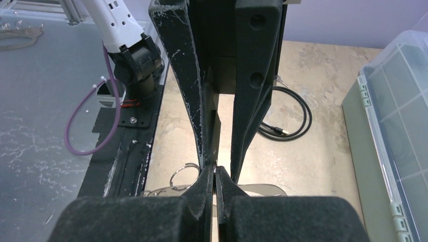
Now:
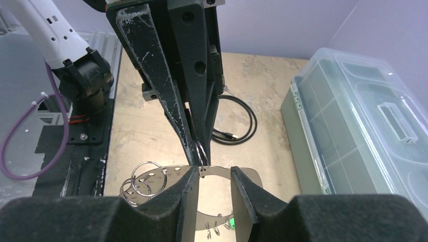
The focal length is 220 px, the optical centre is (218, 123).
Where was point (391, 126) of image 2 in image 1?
out of view
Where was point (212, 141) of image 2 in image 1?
[259, 136]
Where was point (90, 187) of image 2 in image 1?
[135, 170]
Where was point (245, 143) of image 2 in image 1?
[296, 141]
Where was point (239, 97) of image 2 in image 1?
[293, 89]
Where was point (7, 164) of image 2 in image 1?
[70, 140]
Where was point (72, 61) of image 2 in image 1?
[127, 47]
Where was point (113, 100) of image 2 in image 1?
[162, 86]
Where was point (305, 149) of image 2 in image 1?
[370, 154]
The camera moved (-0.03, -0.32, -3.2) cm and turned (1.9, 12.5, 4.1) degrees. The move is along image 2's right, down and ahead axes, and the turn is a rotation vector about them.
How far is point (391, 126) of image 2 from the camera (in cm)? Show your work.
Same point in image 1: out of view, so can't triangulate
Depth ≈ 37.4 cm
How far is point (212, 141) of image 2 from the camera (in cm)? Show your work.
Same point in image 1: (259, 136)
Lens distortion: small
Corrected for the turn = (259, 136) rotated by (-1.9, -12.5, -4.1) degrees = (212, 142)
Parallax in y = 142 - 141 = 1 px, too small to triangulate
Depth ≈ 53.2 cm
